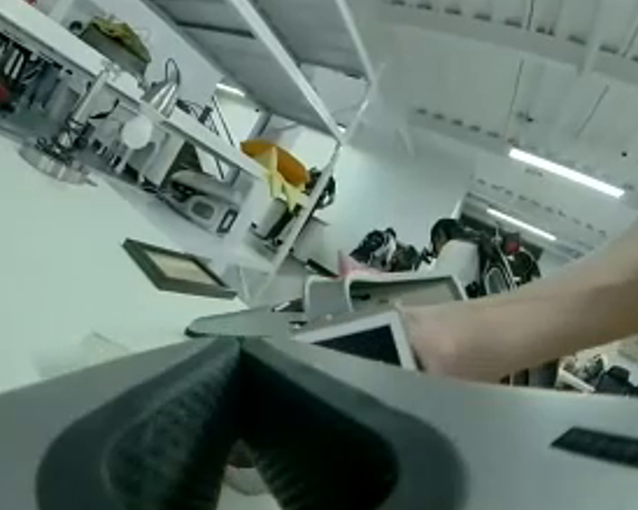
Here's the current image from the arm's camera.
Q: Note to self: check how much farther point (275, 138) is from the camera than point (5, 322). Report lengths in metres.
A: 1.86 m
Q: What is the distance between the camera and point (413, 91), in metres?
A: 3.68 m
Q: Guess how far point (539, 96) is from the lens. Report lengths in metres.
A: 2.70 m
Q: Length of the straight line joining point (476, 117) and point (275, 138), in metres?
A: 2.65 m
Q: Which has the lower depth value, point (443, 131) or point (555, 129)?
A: point (555, 129)
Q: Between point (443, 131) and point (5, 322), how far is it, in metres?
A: 4.42 m
